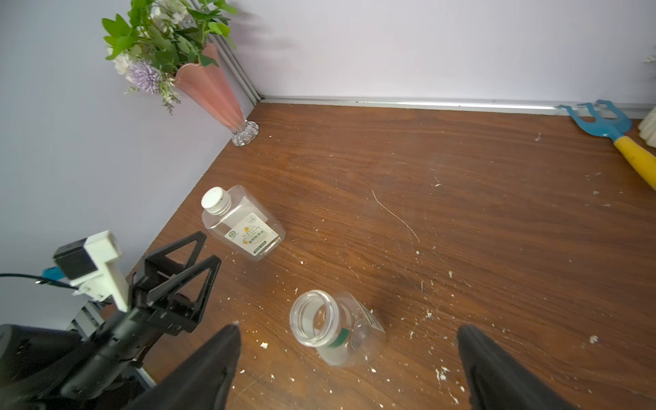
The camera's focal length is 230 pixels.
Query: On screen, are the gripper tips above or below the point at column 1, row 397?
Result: above
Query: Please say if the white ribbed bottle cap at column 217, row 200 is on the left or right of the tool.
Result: left
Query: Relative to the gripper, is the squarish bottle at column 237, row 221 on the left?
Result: yes
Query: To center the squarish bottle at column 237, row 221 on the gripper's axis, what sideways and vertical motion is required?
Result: left 17.4 centimetres / down 10.6 centimetres
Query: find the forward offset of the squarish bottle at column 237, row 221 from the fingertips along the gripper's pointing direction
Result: 27.2 centimetres
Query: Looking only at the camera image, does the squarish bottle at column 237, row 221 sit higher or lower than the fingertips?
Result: higher
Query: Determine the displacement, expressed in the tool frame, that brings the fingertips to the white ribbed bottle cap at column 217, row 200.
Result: left 19.4 centimetres / down 6.4 centimetres / forward 26.2 centimetres
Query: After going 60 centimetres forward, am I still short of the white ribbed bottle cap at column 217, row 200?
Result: no
